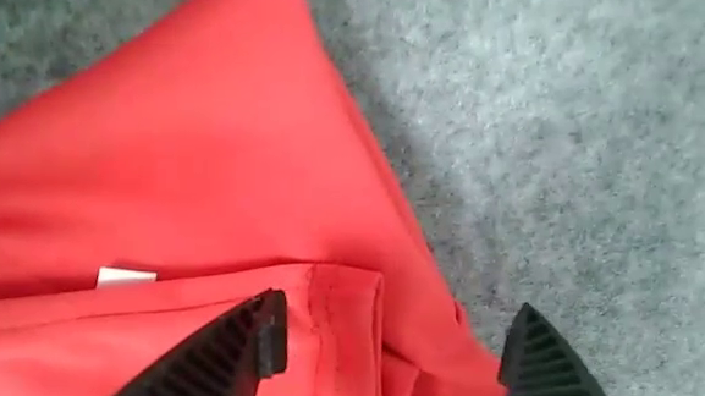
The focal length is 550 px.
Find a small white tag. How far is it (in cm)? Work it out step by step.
Location: (124, 279)
Edge pixels: (98, 277), (151, 271)
Size in the image = √((151 - 98)² + (277 - 271)²) = 53 px
Actual size ≈ 1.3 cm
Distance from the camera = focal length · actual size / size in the image = 550 · 1.3 / 53 = 13.5 cm
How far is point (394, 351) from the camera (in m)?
0.155
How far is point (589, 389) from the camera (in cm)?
9.5
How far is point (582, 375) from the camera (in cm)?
9.9
